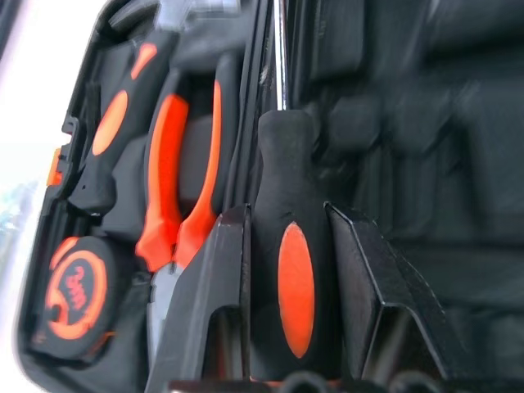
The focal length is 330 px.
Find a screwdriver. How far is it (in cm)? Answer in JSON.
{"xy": [295, 310], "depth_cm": 7.5}
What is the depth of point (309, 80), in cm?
13.5
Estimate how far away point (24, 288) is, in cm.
17.5
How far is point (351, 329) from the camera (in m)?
0.072
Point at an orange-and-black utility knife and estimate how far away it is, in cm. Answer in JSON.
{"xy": [126, 119], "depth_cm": 17.4}
